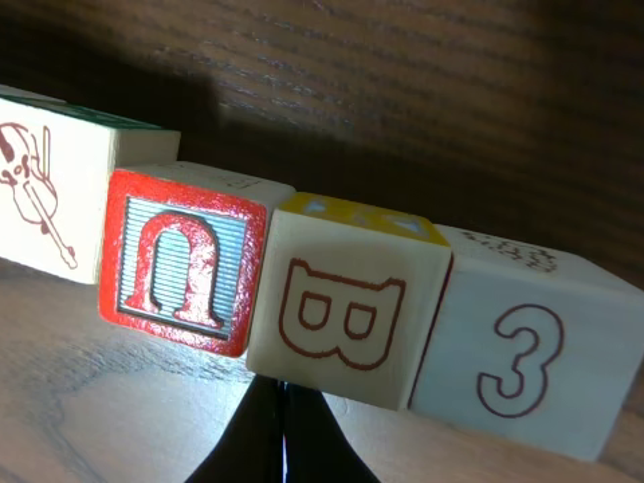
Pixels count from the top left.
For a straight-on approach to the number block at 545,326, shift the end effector 42 millimeters right and 31 millimeters up.
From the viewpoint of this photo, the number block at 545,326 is 67 millimeters away.
